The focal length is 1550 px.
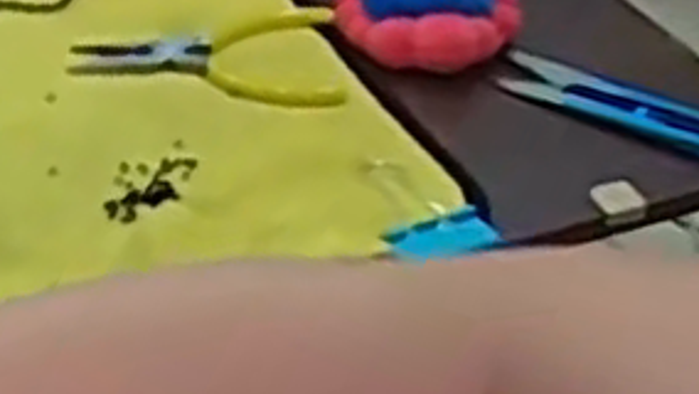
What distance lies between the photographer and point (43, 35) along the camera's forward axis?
2.273 feet

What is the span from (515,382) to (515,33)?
1.192ft

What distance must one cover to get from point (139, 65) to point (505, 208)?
0.575ft

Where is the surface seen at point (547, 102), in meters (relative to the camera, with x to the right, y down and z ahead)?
(0.085, -0.041, 0.665)

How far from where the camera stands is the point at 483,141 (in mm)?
634

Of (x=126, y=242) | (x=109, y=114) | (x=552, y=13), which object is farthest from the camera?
(x=552, y=13)

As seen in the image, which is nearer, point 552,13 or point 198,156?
point 198,156

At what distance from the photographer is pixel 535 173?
61.9 cm

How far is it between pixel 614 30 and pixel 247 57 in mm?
169

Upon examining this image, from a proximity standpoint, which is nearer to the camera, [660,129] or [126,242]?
[126,242]

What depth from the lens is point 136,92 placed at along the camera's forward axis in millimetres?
643

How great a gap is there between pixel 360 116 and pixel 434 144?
3.2cm

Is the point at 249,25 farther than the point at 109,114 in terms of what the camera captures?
Yes

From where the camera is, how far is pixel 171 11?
710mm

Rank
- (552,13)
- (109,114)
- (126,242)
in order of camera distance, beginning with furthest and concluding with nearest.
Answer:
(552,13) → (109,114) → (126,242)

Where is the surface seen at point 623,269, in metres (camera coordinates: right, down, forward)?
(0.059, 0.016, 0.332)

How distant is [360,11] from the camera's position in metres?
0.687

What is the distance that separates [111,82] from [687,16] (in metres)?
1.600

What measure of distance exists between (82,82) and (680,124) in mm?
250

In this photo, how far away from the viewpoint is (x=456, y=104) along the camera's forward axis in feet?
2.168

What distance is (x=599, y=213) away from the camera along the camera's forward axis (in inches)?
23.77

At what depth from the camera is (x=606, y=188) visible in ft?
1.968

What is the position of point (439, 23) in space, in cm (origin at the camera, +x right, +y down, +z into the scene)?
(3.9, -7.4, 66.5)
